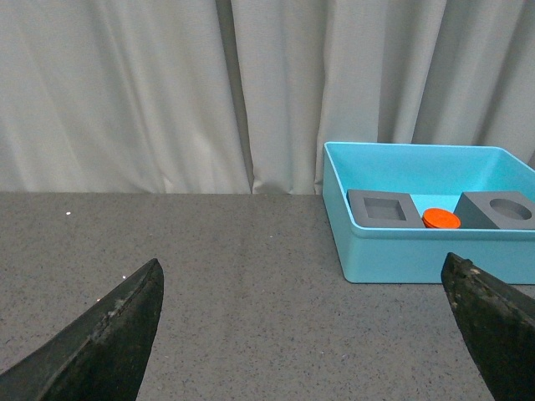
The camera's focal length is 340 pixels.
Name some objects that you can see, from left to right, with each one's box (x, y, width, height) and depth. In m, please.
1. gray curtain: [0, 0, 535, 194]; 0.523 m
2. blue plastic bin: [323, 142, 212, 142]; 0.394 m
3. gray block square recess: [347, 190, 78, 38]; 0.464 m
4. orange cylinder: [422, 208, 39, 21]; 0.466 m
5. gray block square recess: [454, 191, 81, 39]; 0.458 m

